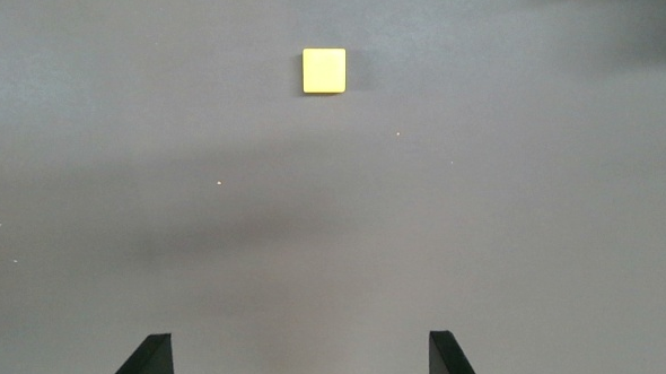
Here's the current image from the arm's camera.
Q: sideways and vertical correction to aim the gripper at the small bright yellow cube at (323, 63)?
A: 0.6 cm to the right; 15.6 cm up.
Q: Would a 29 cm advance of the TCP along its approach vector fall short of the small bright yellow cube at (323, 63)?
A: Yes.
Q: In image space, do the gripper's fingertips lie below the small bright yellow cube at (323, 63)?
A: Yes.
